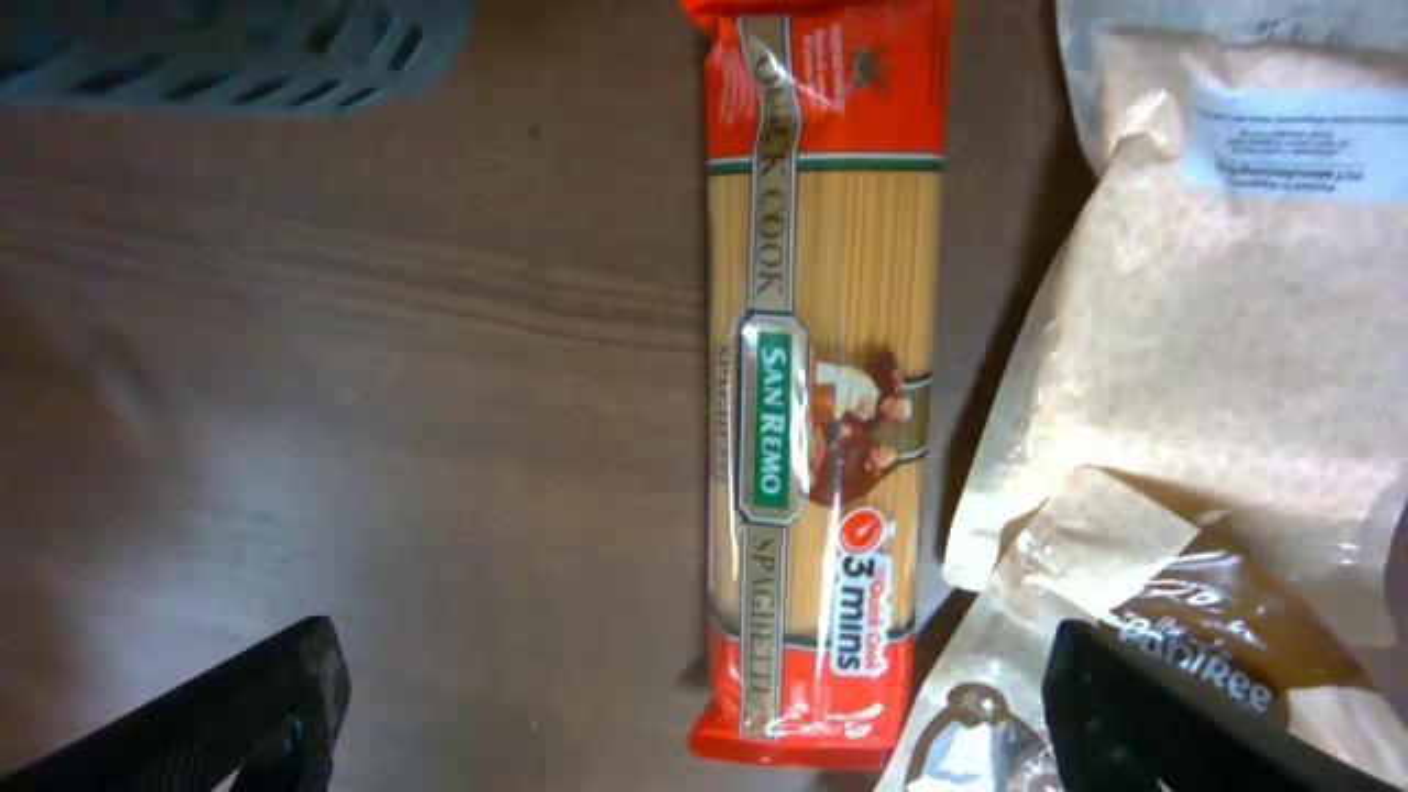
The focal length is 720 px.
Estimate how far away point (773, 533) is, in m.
0.27
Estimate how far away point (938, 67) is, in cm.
23.2
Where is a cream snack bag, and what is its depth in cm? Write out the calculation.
Position in the image: (1211, 381)
Opposite edges: (1180, 509), (1246, 43)
Apparent size = √((1246 − 1180)² + (509 − 43)²) = 471 px
True size ≈ 15.9 cm
Distance from the camera = focal length × true size / apparent size = 720 × 15.9 / 471 = 24.3 cm
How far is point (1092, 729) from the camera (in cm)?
8.4
